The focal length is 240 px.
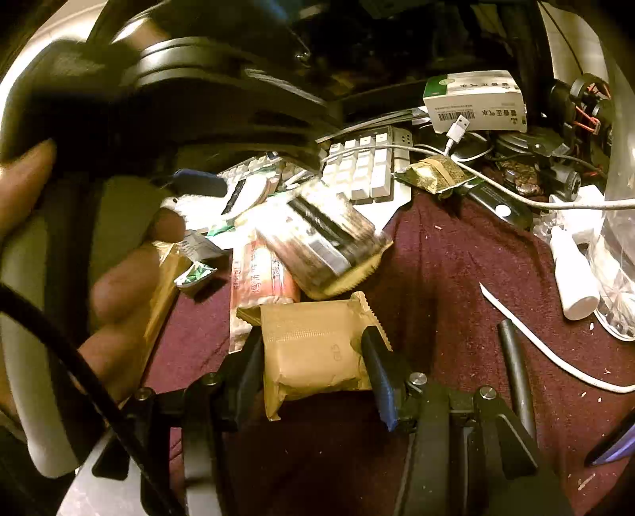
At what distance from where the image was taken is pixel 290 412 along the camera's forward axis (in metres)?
0.123

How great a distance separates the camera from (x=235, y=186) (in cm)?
28.5

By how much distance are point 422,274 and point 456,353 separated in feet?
0.187

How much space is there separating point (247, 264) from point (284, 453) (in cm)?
13.3

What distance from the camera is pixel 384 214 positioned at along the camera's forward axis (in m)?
0.195

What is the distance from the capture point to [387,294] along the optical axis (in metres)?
0.148

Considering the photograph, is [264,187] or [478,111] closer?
[478,111]

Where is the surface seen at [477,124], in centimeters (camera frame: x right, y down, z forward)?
(14.8, -13.2, 15.8)

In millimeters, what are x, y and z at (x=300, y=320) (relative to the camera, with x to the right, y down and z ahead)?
(-7, 24, 112)

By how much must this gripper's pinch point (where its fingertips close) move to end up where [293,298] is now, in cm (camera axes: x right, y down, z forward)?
(-1.5, -1.7, 2.7)

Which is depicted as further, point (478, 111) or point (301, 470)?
point (478, 111)

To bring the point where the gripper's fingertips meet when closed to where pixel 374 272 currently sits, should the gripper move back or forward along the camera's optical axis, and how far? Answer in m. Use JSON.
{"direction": "forward", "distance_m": 0.036}

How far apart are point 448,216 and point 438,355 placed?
0.105m

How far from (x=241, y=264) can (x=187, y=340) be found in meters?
0.103

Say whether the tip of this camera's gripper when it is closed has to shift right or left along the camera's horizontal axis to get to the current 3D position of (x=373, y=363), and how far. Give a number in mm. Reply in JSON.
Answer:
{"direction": "right", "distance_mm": 22}

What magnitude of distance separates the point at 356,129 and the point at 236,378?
0.276 meters

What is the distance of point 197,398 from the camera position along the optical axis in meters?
0.062

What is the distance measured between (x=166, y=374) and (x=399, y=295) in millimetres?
219

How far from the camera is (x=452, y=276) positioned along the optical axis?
5.21 inches

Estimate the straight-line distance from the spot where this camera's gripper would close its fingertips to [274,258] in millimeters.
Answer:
68

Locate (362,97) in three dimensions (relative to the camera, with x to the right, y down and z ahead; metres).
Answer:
(0.056, -0.205, 0.236)

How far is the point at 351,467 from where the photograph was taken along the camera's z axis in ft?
0.290

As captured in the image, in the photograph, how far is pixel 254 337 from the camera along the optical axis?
101 mm

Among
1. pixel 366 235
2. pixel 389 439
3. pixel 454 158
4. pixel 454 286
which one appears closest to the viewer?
pixel 389 439

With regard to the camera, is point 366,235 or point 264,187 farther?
point 264,187

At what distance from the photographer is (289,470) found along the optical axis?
0.319ft

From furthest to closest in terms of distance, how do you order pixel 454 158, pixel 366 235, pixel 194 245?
pixel 194 245 → pixel 454 158 → pixel 366 235
